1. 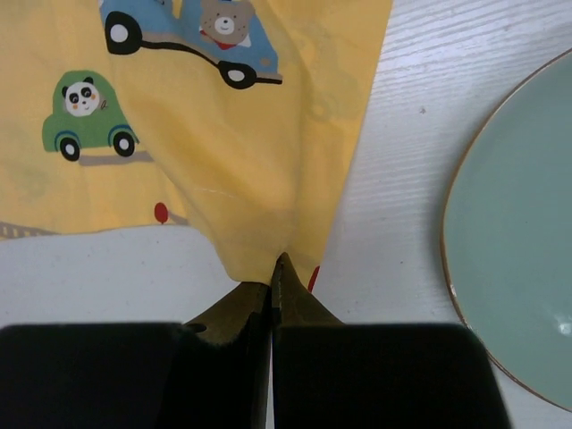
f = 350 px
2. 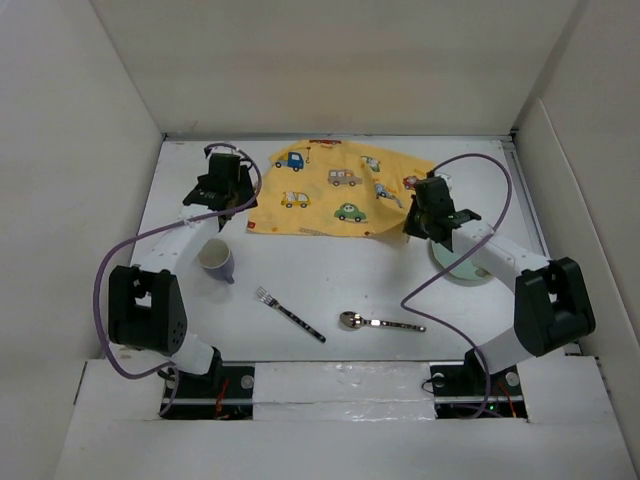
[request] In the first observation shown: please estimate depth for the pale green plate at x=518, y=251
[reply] about 19.5 cm
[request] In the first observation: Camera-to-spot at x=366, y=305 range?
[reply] about 21.9 cm
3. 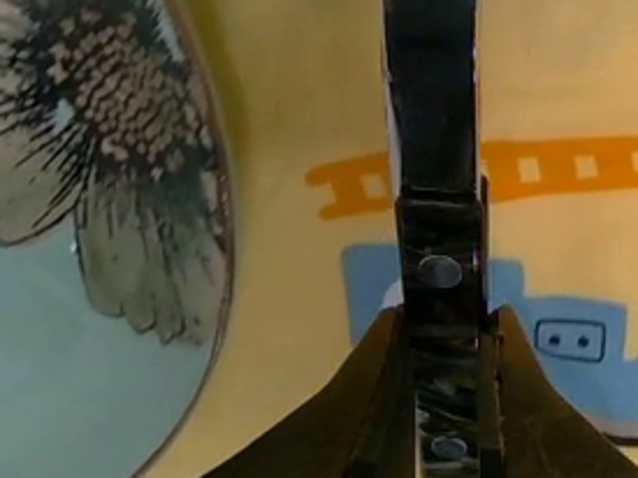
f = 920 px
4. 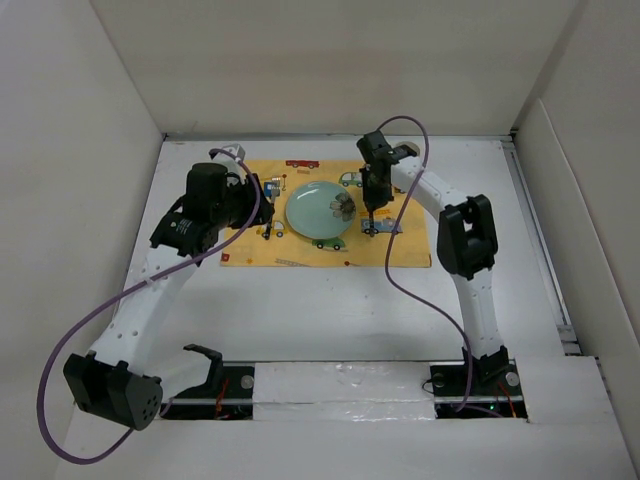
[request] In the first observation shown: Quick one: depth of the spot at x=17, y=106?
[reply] about 25.2 cm
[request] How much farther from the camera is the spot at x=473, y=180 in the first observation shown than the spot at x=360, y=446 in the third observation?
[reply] 10.3 cm
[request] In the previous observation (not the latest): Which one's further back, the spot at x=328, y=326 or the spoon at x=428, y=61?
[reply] the spot at x=328, y=326
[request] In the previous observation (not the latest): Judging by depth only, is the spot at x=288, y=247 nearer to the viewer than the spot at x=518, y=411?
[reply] no
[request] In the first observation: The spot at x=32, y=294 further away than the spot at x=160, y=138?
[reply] yes
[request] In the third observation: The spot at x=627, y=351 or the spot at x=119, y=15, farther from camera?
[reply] the spot at x=627, y=351
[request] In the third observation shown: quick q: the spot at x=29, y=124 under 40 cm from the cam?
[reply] yes
